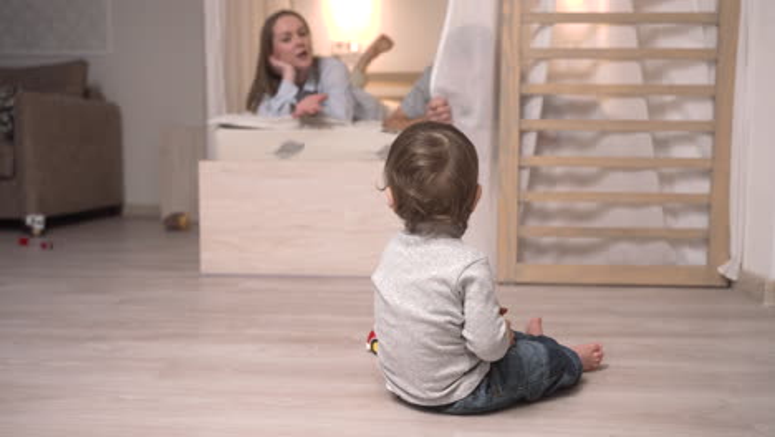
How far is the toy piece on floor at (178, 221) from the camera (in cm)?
330.5
